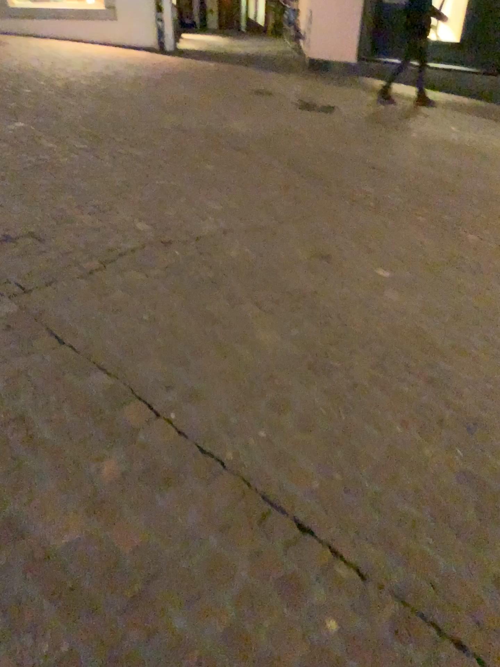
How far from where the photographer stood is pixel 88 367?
1.97 metres

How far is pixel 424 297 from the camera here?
9.44ft

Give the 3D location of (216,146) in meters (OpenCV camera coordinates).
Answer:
(-0.29, -1.62, 4.97)

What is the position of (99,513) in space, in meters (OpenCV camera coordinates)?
(-0.40, 0.49, 1.47)

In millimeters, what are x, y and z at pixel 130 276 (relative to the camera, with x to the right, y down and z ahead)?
(-561, -237, 2619)

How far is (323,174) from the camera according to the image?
15.4 ft

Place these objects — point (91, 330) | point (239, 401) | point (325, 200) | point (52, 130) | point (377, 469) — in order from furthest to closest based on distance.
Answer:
point (52, 130) → point (325, 200) → point (91, 330) → point (239, 401) → point (377, 469)

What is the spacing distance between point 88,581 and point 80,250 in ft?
6.11

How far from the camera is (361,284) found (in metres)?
2.91

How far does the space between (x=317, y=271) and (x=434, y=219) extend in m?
1.60

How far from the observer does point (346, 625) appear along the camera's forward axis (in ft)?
4.23

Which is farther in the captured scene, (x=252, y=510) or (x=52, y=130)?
(x=52, y=130)

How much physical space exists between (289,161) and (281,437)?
11.7 ft

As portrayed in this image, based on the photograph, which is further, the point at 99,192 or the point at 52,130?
the point at 52,130

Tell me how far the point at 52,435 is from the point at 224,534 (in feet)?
2.03

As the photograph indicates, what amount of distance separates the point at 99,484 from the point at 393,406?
1.08 meters

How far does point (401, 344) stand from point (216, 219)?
1521 mm

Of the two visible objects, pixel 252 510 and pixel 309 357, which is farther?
pixel 309 357

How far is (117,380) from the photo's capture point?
1.93 m

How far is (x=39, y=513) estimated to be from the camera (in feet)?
4.76

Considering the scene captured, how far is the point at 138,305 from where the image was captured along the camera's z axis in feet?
7.86

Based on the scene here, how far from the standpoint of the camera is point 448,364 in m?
2.33

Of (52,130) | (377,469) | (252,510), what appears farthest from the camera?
(52,130)
